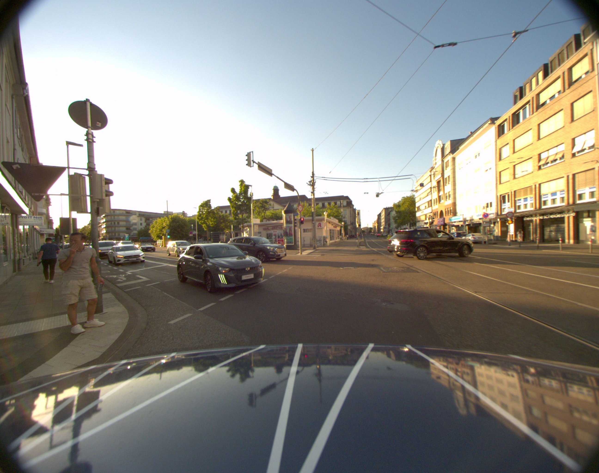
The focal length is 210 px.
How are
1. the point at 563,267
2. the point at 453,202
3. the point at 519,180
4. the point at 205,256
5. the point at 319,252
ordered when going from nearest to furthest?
the point at 205,256 < the point at 563,267 < the point at 319,252 < the point at 519,180 < the point at 453,202

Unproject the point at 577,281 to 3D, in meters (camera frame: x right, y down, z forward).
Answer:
(8.58, 1.32, 6.53)

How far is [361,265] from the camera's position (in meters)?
10.8

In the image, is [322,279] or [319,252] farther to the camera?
[319,252]

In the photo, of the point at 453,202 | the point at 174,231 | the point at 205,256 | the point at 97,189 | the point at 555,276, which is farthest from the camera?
the point at 174,231

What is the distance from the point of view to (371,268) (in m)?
9.83

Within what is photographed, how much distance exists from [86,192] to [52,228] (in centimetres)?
5722

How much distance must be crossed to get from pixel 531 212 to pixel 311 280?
2879 centimetres

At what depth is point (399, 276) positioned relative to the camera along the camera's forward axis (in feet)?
26.4

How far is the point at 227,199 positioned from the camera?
81.6 feet

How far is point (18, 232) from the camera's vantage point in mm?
12051

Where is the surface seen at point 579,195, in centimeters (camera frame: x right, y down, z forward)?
(2532, -395, 1907)

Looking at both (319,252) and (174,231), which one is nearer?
(319,252)

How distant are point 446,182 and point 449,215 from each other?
737cm

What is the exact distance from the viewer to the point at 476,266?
9.72 meters

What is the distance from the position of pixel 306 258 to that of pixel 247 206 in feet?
37.9

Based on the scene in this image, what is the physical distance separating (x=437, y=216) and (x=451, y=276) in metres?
53.7

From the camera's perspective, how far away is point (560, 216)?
65.3 feet

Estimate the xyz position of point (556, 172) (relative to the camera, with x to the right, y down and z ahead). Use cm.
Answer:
(2453, -632, 2021)

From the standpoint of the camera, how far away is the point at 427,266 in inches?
399

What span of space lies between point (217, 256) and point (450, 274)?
884 centimetres

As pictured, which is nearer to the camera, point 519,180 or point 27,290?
point 27,290

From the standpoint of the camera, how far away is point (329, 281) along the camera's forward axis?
25.1 feet
